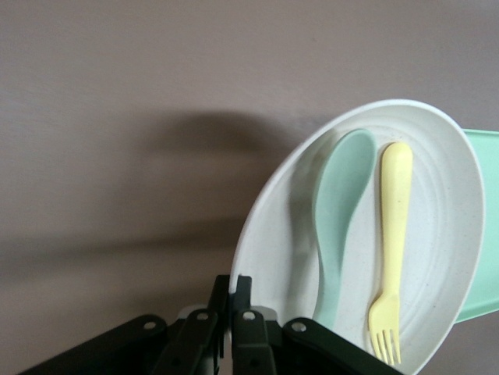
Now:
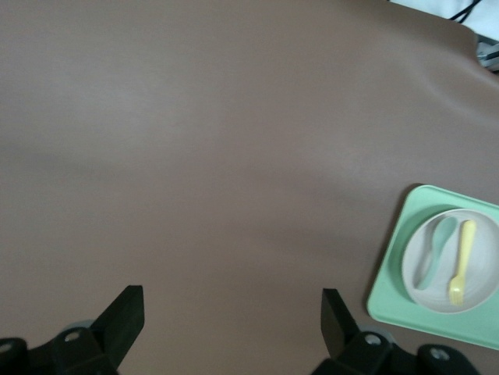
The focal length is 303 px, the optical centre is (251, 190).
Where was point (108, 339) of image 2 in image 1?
on the gripper
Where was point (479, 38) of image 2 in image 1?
out of view
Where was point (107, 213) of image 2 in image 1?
out of view
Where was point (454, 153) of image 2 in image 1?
[441, 65]
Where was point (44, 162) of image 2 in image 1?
out of view
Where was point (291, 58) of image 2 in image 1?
out of view
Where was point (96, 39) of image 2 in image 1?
out of view
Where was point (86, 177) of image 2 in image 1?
out of view
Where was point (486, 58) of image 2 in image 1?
out of view
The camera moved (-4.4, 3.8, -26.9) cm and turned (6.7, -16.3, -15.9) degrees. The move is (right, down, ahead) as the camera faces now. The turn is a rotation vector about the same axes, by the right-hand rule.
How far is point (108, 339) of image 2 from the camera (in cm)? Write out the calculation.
In image 1: it moves with the camera, so can't triangulate
Depth ≈ 11.7 cm
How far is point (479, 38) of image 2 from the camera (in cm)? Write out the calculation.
In image 1: out of view, so can't triangulate
Depth ≈ 50.0 cm
